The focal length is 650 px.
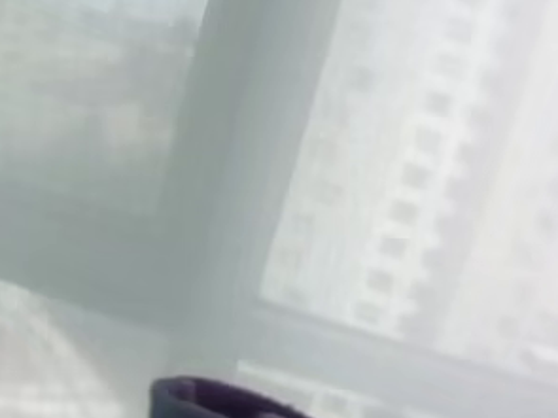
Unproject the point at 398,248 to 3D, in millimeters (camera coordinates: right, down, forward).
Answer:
(129, 42, 700)

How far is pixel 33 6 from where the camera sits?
67.1 cm

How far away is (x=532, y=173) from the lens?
669mm

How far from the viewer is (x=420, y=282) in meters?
0.705

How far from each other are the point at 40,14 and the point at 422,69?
0.417m

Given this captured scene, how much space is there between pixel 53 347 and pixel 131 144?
0.266 meters

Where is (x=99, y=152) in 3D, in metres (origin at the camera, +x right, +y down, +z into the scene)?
(-0.196, -0.064, 0.695)

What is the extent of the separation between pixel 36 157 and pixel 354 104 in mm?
354

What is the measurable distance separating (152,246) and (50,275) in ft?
0.431

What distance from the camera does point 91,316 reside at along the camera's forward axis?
2.403 feet

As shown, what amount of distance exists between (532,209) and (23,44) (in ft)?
1.934

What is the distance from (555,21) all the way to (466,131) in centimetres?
15.8

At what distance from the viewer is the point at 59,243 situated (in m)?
0.718

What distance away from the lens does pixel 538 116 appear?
65.6 centimetres

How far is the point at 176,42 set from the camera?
2.198 ft

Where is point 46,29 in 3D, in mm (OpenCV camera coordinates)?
(-254, -204, 674)

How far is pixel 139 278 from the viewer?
28.37 inches

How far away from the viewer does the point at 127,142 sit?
69.2cm
